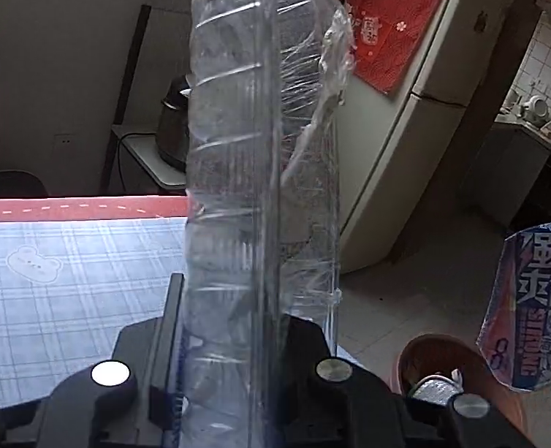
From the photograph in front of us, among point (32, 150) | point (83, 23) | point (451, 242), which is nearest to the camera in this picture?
point (83, 23)

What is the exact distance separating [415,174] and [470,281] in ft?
3.154

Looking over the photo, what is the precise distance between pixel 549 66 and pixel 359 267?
8.674ft

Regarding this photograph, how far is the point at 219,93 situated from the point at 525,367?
0.963 feet

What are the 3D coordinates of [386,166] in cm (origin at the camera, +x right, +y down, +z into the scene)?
(42.0, -20.9, 164.8)

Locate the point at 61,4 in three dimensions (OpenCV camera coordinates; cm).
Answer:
(-61.2, -63.6, 109.0)

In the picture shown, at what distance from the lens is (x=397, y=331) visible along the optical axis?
1.842 m

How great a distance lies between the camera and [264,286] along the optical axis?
0.279 ft

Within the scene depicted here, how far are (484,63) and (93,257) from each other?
1750 mm

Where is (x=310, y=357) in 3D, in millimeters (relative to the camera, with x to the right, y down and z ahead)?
(8, 27, 90)

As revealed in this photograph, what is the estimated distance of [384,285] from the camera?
2086 millimetres

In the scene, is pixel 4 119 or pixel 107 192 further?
pixel 107 192

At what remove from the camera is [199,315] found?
0.091m

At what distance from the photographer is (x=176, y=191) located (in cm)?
132.1

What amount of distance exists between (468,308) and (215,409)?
238.1 cm

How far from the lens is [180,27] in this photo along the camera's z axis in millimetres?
1419

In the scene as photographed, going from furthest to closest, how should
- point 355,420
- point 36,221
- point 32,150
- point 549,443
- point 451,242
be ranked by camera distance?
point 451,242 > point 549,443 > point 32,150 > point 36,221 > point 355,420

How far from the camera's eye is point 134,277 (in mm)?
527

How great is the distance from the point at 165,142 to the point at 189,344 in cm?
132.9

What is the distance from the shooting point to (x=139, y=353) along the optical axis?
86 millimetres

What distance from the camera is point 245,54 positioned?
0.090 meters

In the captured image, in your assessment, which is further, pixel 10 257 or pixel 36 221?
pixel 36 221

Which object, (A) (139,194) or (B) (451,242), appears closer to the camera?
(A) (139,194)
